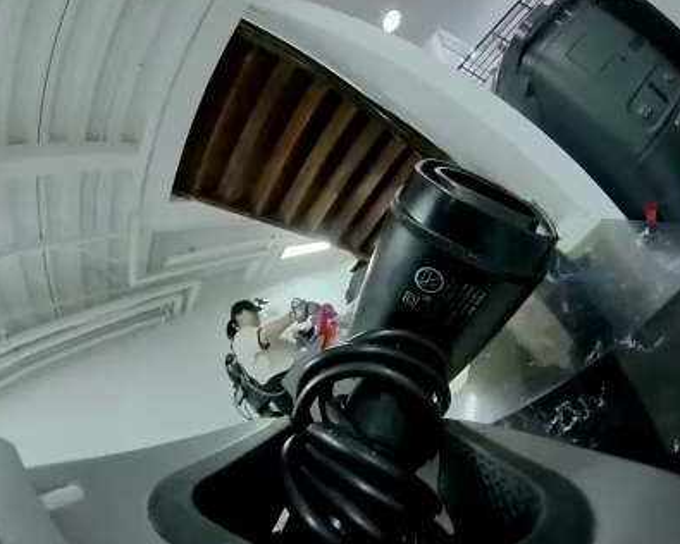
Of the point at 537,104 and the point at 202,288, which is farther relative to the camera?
the point at 202,288

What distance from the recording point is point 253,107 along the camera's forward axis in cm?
175.3

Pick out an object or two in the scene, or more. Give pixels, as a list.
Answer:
- black hair dryer [463,267]

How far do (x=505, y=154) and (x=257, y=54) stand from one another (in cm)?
165.2

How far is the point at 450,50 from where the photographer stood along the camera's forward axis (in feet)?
13.70

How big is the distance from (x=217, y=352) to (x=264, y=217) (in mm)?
1517

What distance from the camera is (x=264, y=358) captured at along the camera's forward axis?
154.9 cm

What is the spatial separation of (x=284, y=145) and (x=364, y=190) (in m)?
0.86

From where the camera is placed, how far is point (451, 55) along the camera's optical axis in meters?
4.26

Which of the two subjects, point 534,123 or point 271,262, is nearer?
point 534,123

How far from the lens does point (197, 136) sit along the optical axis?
1772mm

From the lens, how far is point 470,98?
0.71 meters

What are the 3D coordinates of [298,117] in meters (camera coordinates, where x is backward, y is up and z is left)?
(-1.856, 1.183, 0.331)

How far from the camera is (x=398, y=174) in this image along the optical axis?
2.51 m

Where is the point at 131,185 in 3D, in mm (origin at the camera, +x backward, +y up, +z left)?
(-1451, 579, 1370)

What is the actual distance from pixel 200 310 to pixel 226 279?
0.60 m

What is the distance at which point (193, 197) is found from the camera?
6.361 ft

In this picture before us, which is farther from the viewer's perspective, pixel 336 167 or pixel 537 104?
pixel 336 167
